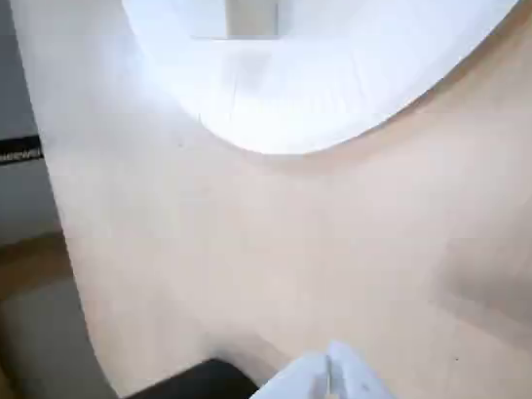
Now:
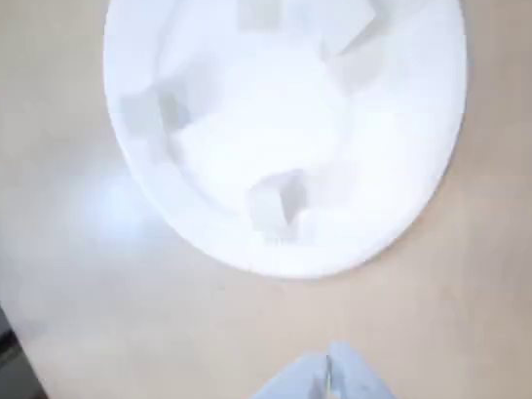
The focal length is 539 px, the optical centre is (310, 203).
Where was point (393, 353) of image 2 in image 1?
[300, 260]
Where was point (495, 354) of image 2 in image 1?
[430, 325]
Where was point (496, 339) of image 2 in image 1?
[437, 303]
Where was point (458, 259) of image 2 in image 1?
[413, 151]
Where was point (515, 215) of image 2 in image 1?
[515, 110]
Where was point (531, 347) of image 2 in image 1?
[484, 341]
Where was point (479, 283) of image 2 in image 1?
[435, 202]
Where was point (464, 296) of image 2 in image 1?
[408, 213]
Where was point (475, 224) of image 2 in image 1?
[449, 103]
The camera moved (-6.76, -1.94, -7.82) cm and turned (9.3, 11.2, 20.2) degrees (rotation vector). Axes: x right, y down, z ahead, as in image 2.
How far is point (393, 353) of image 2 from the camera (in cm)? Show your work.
In image 1: (300, 260)
Lens distortion: too large to triangulate
Depth ≈ 25.7 cm
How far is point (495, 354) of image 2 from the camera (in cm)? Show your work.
In image 1: (430, 325)
Lens distortion: too large to triangulate
Depth ≈ 23.8 cm
